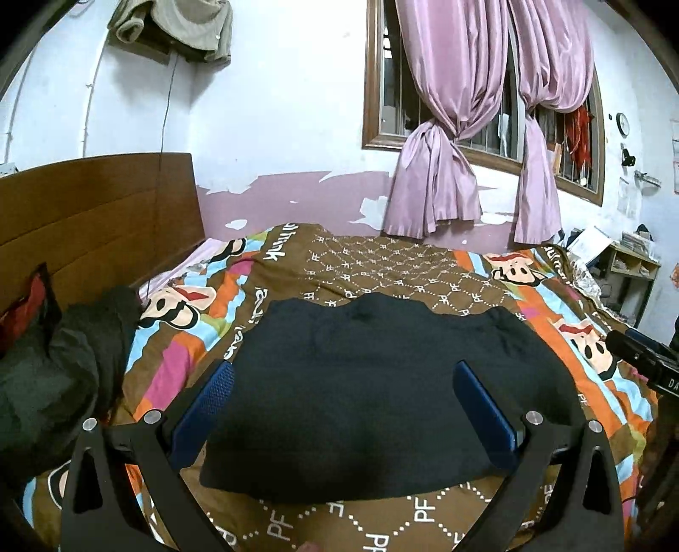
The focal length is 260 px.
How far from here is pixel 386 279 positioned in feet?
2.51

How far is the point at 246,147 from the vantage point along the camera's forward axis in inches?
43.09

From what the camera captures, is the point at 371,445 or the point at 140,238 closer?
the point at 371,445

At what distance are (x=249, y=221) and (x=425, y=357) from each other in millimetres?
1207

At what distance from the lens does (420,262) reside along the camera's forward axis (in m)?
0.95

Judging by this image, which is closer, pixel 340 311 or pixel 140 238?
pixel 340 311

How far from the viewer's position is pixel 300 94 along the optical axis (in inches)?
38.88

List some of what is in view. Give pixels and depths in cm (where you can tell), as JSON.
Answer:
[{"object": "wooden headboard", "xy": [93, 221]}, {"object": "patterned bedspread", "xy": [382, 263], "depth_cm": 96.2}, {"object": "dark navy garment", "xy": [361, 390], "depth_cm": 25.1}, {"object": "cluttered shelf", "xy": [627, 263]}]

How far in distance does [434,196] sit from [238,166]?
3.170ft

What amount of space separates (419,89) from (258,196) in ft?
3.12

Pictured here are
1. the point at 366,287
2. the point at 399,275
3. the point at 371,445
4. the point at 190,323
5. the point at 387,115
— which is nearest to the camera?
the point at 371,445

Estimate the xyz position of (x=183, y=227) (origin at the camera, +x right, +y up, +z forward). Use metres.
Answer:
(-0.736, 0.271, 1.027)

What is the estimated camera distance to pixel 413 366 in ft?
0.90

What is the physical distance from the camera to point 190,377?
16.55 inches

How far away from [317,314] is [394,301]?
0.12 meters

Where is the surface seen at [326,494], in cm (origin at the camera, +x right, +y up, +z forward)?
(-1.4, -19.7, 18.6)

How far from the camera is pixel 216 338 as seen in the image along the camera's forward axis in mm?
545

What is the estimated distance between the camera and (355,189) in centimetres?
118.6
